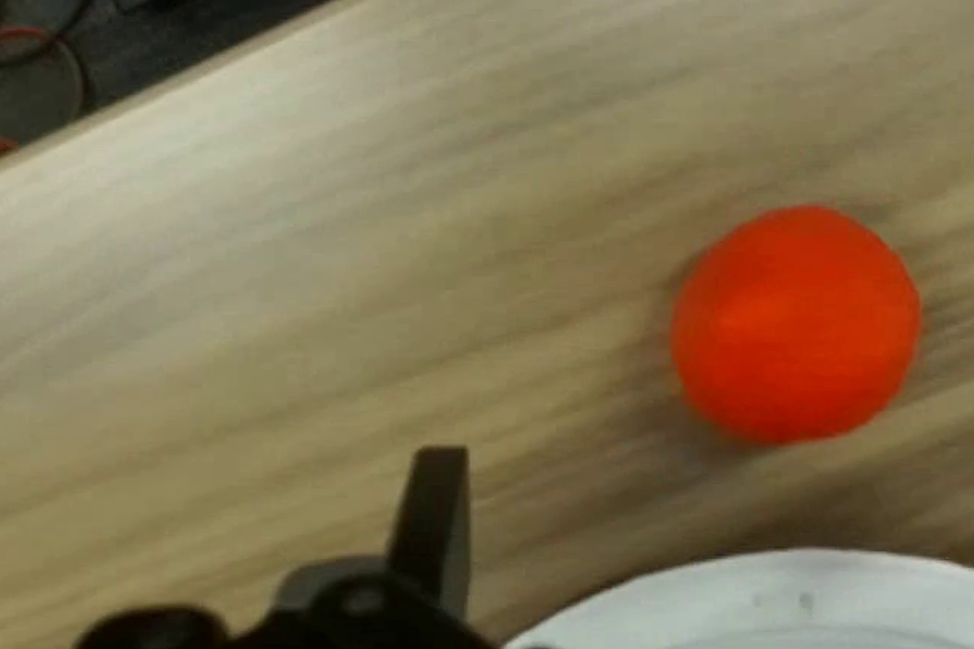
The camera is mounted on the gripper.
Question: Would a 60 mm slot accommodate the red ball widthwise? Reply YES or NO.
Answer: YES

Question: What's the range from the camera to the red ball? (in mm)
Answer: The red ball is at a depth of 189 mm.

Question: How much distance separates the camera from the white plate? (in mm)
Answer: Looking through the camera, the white plate is about 245 mm away.

